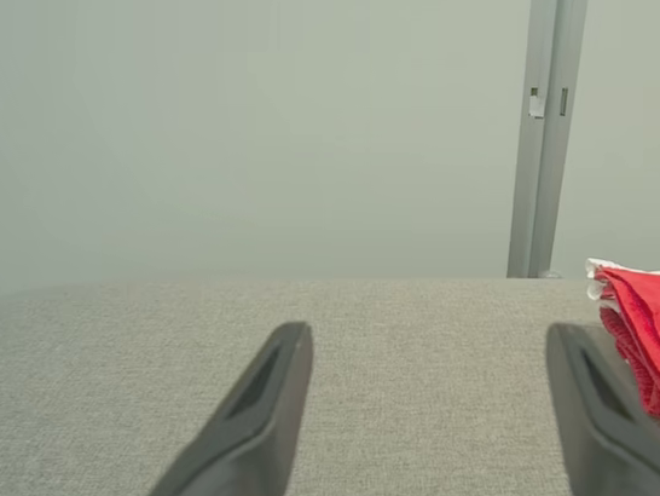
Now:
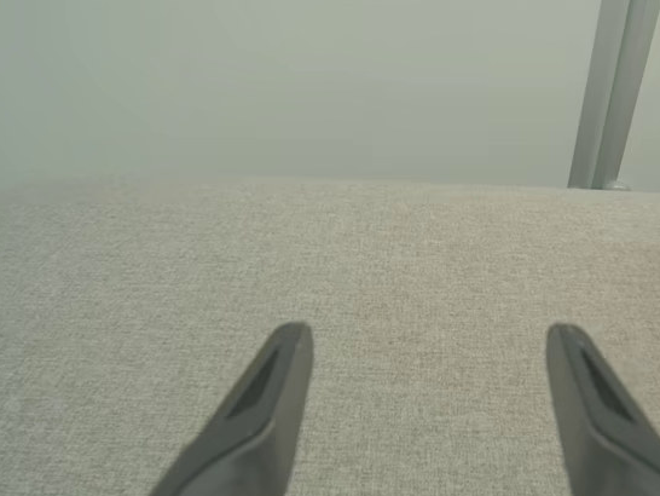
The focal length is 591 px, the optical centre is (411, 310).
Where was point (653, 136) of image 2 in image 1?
[575, 232]
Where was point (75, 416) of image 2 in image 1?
[85, 469]
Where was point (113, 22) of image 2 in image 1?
[100, 151]
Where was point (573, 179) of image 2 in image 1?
[511, 271]
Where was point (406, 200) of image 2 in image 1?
[356, 293]
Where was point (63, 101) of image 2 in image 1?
[51, 218]
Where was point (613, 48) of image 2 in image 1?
[533, 162]
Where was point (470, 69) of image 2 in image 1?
[413, 183]
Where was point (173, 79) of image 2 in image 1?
[152, 197]
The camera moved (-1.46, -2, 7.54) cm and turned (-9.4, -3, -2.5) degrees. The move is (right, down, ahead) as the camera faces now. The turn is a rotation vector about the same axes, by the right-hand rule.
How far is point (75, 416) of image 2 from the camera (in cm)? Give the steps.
Match in image 1: (85, 469)
Lens distortion: small
With the camera's turn undone = (85, 469) rotated by (9.4, 3, 2.5) degrees = (128, 353)
Disparity in y = 353 − 416 = -63 px
Pixels from centre = 353 − 310 = 43 px
Depth = (focal length × move down − pixels from centre × move ahead) / disparity = (591 × (-2) − 43 × 7.54) / (-63) = (-1182 − 324.22) / (-63) = -1506.22 / (-63) = 23.9 cm
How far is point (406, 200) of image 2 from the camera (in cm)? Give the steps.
Match in image 1: (356, 293)
Lens distortion: small
With the camera's turn undone = (356, 293) rotated by (9.4, 3, 2.5) degrees = (389, 193)
Disparity in x = 389 − 406 = -17 px
Pixels from centre = 389 − 411 = -22 px
Depth = (focal length × move right − pixels from centre × move ahead) / disparity = (591 × (-1.46) − (-22) × 7.54) / (-17) = (-862.86 − (-165.88)) / (-17) = -696.98 / (-17) = 41.0 cm
